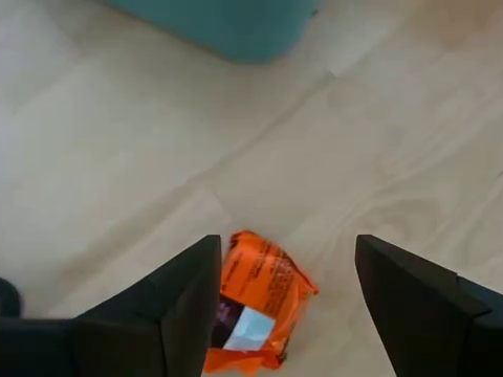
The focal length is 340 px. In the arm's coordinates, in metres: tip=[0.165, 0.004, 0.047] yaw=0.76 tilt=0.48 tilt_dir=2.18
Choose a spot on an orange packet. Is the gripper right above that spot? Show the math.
Orange packet: pixel (268, 289)
Going straight down, the gripper lands at: (271, 245)
Gap right in the image ≈ -0.002 m
Gap up in the image ≈ -0.019 m
Image right, in the arm's axes = (cos(yaw), sin(yaw)) = (cos(0.76), sin(0.76)) = (0.725, 0.689)
Image up, in the arm's axes = (-sin(yaw), cos(yaw)) = (-0.689, 0.725)
Move = gap right * image right + gap up * image up = -0.002 * (0.725, 0.689) + (-0.019) * (-0.689, 0.725) = (0.012, -0.015) m
Target = tip + move = (0.165, 0.004) + (0.012, -0.015) = (0.177, -0.011) m
Distance to move = sqrt(0.012^2 + (-0.015)^2) = 0.019 m
Lined up (within 0.02 m)? 0.019 < 0.02, so yes
